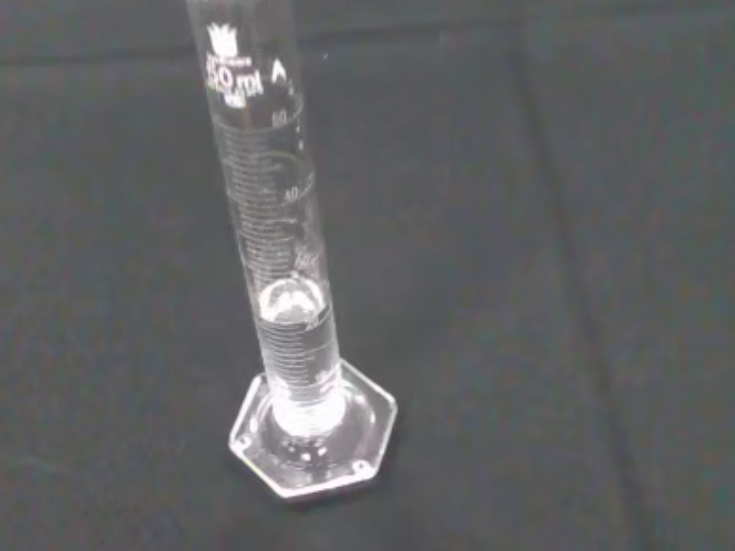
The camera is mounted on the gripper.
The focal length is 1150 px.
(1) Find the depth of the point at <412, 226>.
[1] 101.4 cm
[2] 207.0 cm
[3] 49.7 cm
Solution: 3
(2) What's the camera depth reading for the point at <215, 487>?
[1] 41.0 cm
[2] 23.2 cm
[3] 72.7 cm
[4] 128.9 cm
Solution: 1
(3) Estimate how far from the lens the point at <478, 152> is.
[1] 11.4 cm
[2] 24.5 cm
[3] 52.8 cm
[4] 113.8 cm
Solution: 3
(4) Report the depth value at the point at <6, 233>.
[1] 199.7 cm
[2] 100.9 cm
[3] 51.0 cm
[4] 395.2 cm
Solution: 3
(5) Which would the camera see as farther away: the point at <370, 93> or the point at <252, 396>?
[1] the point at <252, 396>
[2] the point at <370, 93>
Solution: 2
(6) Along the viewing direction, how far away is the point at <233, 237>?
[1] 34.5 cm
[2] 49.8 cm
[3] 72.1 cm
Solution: 2
